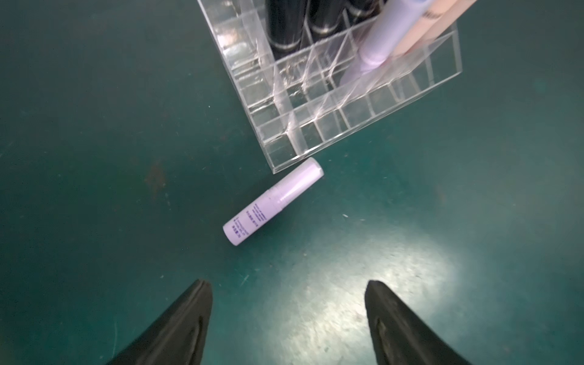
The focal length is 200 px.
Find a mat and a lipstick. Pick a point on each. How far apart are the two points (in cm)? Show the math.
Mat: pixel (94, 158), depth ~ 14.9 cm
Lipstick: pixel (272, 206), depth ~ 14.5 cm
Offset across the image ~ 13.4 cm
Depth offset = 14.9 - 14.5 = 0.4 cm
Straight-line distance = sqrt(offset across the image**2 + depth offset**2) = sqrt(13.4**2 + 0.4**2) = 13.4 cm
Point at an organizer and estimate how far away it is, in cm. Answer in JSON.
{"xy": [315, 126], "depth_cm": 16.4}
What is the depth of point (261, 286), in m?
0.152
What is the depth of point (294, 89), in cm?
16.3
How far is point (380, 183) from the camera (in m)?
0.166
